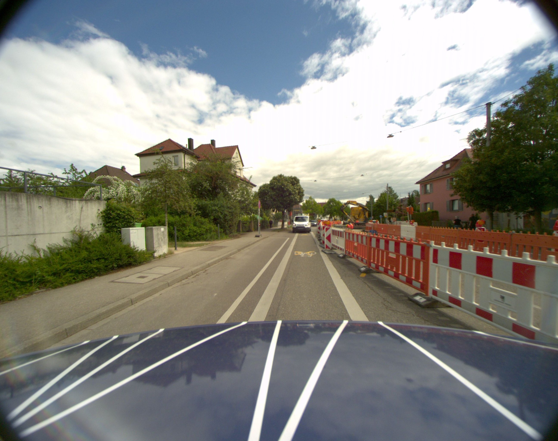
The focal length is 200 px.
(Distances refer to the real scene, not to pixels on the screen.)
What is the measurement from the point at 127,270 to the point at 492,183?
2028cm

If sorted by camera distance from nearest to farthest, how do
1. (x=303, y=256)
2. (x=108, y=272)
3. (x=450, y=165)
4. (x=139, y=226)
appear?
(x=108, y=272)
(x=139, y=226)
(x=303, y=256)
(x=450, y=165)

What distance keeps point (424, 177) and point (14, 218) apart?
39476mm

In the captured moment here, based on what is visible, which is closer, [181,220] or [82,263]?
[82,263]

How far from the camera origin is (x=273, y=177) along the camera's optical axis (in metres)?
25.8

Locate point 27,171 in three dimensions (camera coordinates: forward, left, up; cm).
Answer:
(1257, 1621, 331)

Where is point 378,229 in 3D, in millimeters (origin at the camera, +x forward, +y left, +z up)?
(18908, -9537, -652)

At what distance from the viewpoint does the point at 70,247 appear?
16.5 ft

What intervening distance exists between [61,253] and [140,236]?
1969 mm

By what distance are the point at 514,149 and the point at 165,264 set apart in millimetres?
19852

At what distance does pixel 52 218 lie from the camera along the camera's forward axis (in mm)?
4712

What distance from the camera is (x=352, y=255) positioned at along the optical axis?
6783 mm

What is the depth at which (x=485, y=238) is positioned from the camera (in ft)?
23.6

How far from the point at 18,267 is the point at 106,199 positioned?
13509mm

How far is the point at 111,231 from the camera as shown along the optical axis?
19.8 ft

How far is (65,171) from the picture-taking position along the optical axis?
26.9 m

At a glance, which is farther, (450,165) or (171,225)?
(450,165)

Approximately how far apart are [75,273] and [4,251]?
117 centimetres

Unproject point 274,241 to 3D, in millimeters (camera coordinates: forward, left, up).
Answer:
(13989, 416, -1369)

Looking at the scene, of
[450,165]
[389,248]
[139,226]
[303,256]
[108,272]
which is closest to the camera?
[389,248]

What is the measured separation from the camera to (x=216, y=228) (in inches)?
560

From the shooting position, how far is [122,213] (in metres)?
6.41

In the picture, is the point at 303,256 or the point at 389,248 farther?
the point at 303,256
